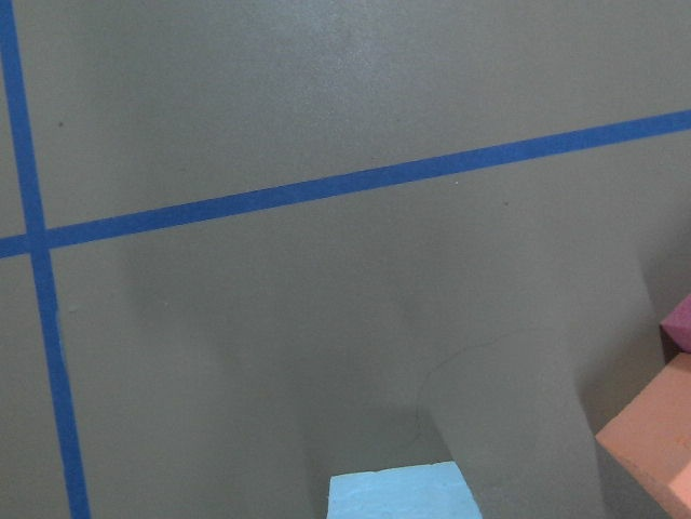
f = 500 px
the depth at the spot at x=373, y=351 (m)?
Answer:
About 0.250 metres.
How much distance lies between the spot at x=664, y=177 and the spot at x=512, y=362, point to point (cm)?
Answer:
About 12.3 centimetres.
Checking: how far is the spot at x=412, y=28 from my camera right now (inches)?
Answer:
About 10.1 inches.
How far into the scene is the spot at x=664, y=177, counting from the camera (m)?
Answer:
About 0.254 metres.
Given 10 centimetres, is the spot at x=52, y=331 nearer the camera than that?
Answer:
No.
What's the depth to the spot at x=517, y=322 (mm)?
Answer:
About 250 millimetres.
